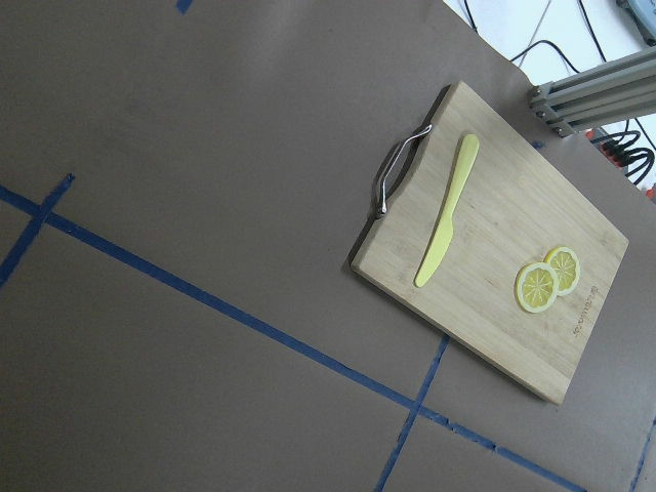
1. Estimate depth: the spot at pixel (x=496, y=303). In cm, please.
Around 53.7 cm
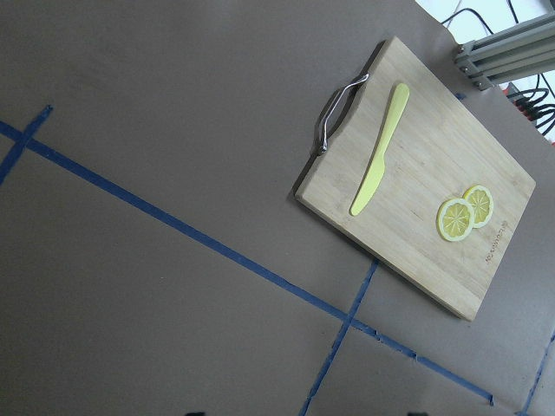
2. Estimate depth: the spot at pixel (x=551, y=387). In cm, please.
Around 67.4 cm
